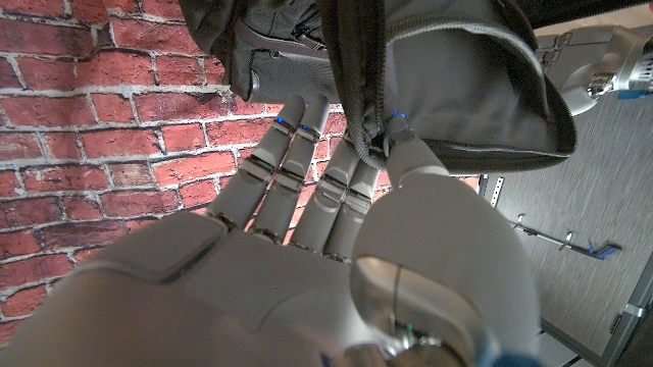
Question: I'm trying to tell which is farther from the camera, the point at <583, 224> or the point at <187, 50>.
Answer: the point at <583, 224>

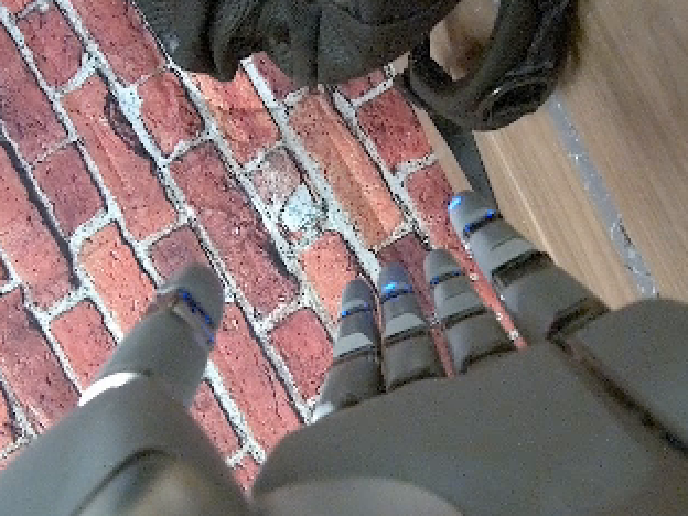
Question: I'm trying to tell which is farther from the camera, the point at <190, 47> or the point at <353, 199>.
Answer: the point at <353, 199>

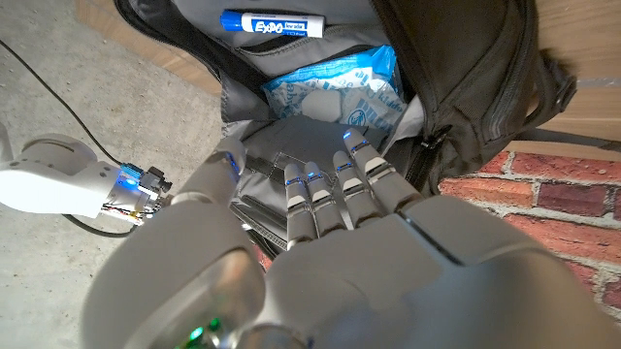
Question: I'm trying to tell which is farther from the camera, the point at <485, 44> or the point at <70, 14>.
Answer: the point at <70, 14>

